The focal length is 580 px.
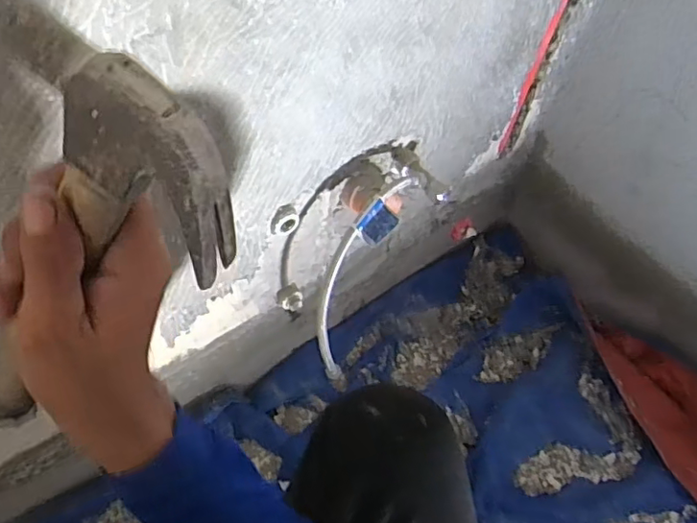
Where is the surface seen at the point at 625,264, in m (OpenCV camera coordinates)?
(0.497, 0.005, 1.046)

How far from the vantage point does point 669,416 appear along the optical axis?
3.551ft

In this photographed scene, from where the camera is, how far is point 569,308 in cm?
114.2

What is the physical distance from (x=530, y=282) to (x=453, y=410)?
1.039 ft

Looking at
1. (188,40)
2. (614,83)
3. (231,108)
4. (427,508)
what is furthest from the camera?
(614,83)

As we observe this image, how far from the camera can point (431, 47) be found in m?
0.71

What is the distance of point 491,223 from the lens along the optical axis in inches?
48.35

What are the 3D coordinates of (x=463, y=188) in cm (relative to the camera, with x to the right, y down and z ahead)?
(20.6, -13.0, 104.9)

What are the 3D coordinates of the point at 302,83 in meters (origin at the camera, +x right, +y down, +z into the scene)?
(-0.047, -0.185, 0.613)

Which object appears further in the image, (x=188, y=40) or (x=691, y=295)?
(x=691, y=295)

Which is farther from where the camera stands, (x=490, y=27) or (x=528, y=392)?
(x=528, y=392)

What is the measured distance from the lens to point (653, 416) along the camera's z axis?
1.10 meters

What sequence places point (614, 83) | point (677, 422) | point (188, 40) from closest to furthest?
point (188, 40), point (614, 83), point (677, 422)

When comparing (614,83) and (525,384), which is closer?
(614,83)

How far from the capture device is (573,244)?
1127 mm

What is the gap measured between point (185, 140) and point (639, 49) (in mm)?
855

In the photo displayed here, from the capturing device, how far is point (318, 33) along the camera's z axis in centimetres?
57.6

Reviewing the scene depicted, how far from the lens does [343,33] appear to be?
0.60 metres

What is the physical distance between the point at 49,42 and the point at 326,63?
0.42 meters

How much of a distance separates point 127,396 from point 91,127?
0.447ft

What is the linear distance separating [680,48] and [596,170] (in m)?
0.25

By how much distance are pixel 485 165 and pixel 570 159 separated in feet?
0.52

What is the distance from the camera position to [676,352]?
1035 mm
